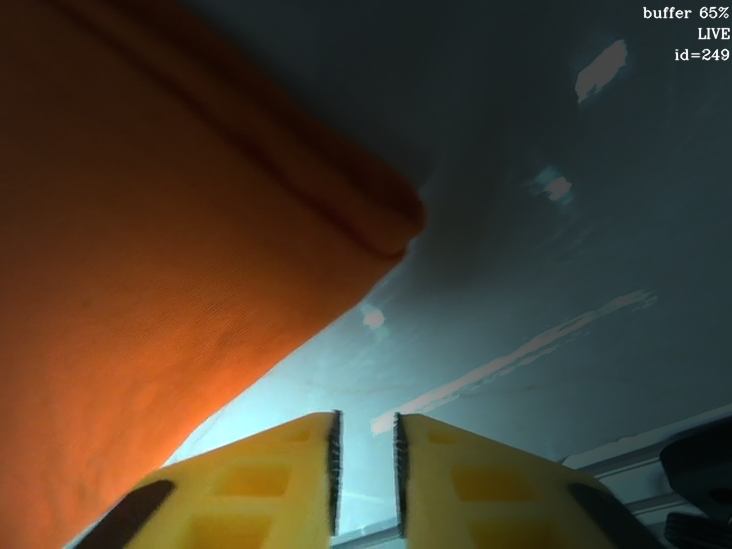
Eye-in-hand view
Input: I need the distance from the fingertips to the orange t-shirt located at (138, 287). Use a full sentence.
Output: Right now, the orange t-shirt located at (138, 287) is 7.0 cm from the gripper tips.
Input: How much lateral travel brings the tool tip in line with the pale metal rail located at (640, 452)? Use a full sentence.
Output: The TCP must translate sideways to align with the pale metal rail located at (640, 452), by 8.2 cm to the right.
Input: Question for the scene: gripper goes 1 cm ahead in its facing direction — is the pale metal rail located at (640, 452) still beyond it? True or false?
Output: True
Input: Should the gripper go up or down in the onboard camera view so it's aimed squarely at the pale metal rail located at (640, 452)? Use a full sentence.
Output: To point right at the pale metal rail located at (640, 452), the image-frame shift for the gripper is down.
